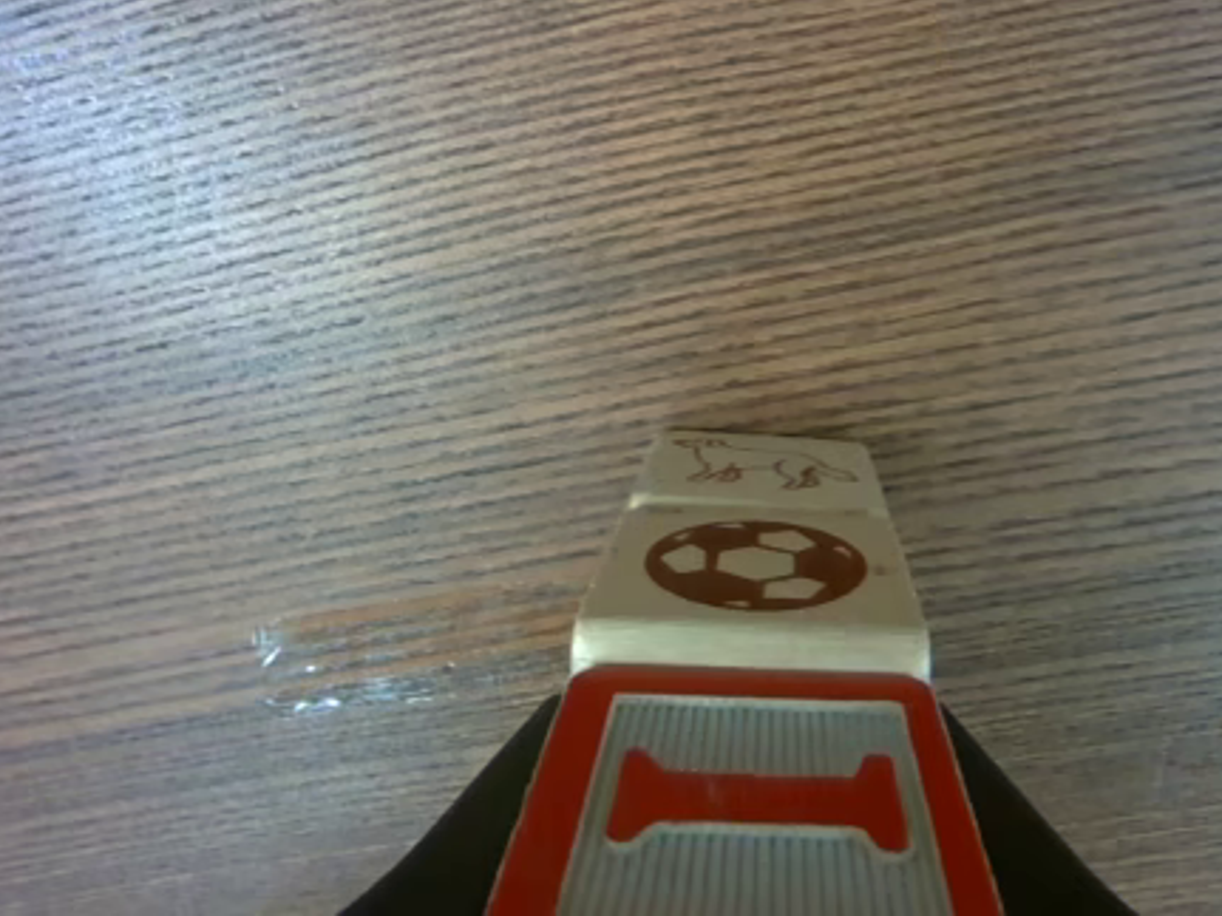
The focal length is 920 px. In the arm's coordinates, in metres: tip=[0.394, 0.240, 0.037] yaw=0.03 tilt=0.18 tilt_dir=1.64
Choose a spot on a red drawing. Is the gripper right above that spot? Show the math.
Red drawing: at (749, 565)
Spot straight below the gripper: (748, 553)
Error right in the image ≈ 0.001 m
Error up in the image ≈ 0.017 m
Image right, in the arm's axes = (cos(yaw), sin(yaw)) = (cos(0.03), sin(0.03)) = (1.000, 0.030)
Image up, in the arm's axes = (-sin(yaw), cos(yaw)) = (-0.030, 1.000)
Move = error right · image right + error up · image up = 0.001 · (1.000, 0.030) + 0.017 · (-0.030, 1.000) = (0.000, 0.017) m
Target = tip + move = (0.394, 0.240) + (0.000, 0.017) = (0.394, 0.257) m
Length of the move = √(0.000² + 0.017²) = 0.017 m
Lined up (within 0.02 m)? 0.017 < 0.02, so yes
